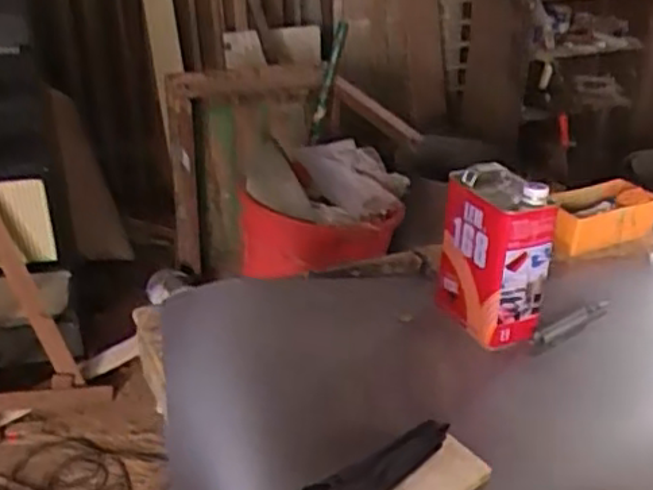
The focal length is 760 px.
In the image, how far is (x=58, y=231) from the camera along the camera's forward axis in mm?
2482

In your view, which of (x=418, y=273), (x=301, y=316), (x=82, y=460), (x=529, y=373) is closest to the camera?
(x=529, y=373)

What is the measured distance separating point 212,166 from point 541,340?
1917 millimetres

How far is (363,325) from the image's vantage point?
1209 millimetres

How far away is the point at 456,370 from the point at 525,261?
202mm

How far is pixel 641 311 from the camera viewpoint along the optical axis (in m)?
1.360

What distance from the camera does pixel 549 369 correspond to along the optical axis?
1132 mm

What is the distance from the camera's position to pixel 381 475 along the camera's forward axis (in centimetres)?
90.3

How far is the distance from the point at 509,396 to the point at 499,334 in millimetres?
184

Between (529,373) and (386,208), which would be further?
(386,208)

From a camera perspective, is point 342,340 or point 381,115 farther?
point 381,115

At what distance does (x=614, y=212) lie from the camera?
5.128 ft

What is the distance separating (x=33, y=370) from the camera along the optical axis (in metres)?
2.734

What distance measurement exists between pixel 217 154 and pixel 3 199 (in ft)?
2.527

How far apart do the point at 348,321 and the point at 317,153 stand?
161.5cm

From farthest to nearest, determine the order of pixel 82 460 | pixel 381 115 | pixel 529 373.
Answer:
pixel 381 115 > pixel 82 460 > pixel 529 373

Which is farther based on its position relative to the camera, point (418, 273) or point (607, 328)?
point (418, 273)

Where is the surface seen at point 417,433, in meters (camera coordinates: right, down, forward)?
(0.118, 0.244, 0.972)

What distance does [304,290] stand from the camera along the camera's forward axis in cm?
137.5

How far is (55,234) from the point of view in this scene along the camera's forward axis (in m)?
2.473

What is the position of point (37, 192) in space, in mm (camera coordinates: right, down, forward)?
(-895, -162, 2413)

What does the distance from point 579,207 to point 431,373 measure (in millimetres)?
721

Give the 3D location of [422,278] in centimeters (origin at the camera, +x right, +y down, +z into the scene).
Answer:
(18.7, 6.5, 147.2)
